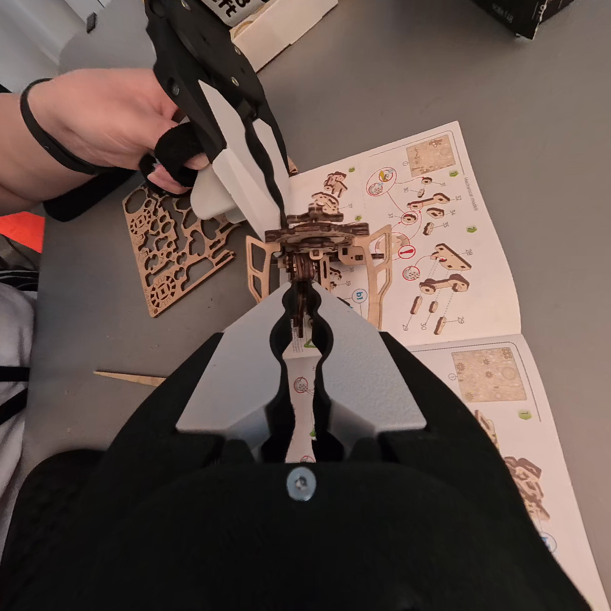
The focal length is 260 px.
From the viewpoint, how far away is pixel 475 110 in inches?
6.94

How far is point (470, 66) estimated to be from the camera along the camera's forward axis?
7.30 inches

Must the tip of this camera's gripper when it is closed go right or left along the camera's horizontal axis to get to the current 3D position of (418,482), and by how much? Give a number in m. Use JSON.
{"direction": "right", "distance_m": 0.024}

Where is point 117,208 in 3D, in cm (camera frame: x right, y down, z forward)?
(-21.9, -11.3, 29.9)

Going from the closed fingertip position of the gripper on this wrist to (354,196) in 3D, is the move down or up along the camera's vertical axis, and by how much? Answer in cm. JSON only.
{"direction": "up", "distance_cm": 6.9}

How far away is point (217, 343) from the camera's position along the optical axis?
0.090 metres

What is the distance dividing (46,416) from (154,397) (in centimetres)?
29.3

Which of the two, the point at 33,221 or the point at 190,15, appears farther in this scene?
the point at 33,221

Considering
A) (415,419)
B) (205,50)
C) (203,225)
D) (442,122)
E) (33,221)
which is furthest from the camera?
(33,221)

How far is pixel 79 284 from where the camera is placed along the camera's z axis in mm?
288

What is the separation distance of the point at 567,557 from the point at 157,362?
27.3 centimetres

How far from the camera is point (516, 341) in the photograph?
0.136 metres

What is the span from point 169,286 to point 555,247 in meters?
0.278

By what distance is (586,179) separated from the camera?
14.4 centimetres

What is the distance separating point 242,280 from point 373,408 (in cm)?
16.6

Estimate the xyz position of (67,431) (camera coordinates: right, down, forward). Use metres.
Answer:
(-0.222, 0.117, 0.239)

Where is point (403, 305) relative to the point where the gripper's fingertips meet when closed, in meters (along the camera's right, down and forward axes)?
(0.062, 0.013, 0.005)

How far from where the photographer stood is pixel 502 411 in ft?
0.428

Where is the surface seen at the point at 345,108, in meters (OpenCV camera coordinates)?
(0.034, -0.167, 0.217)

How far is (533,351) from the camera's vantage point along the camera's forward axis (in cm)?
13.3

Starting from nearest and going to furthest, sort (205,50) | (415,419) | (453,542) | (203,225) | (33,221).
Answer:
(453,542)
(415,419)
(205,50)
(203,225)
(33,221)

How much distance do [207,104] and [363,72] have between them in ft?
0.521

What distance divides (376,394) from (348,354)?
0.017m

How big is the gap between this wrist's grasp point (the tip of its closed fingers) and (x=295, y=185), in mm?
108

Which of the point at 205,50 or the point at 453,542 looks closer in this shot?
the point at 453,542

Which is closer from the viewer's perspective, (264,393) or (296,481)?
(296,481)

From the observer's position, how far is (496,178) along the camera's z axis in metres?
0.160
